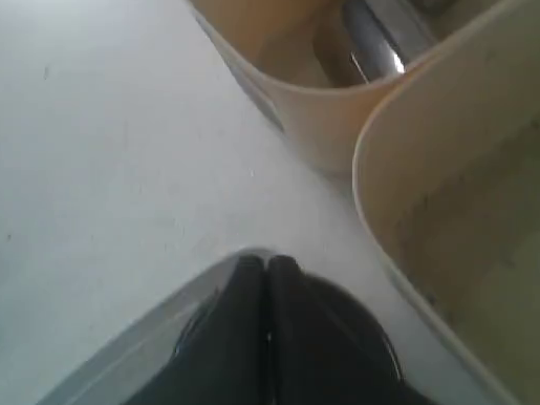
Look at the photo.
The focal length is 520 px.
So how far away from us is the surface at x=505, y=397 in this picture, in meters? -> The depth is 0.288m.
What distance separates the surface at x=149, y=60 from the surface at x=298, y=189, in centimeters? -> Around 15.6cm.
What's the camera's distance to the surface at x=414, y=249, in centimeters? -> 32.0cm, roughly.
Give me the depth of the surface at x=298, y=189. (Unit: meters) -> It's 0.341m away.
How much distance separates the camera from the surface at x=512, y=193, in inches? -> Roughly 12.6in from the viewpoint.
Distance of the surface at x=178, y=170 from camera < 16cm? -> No
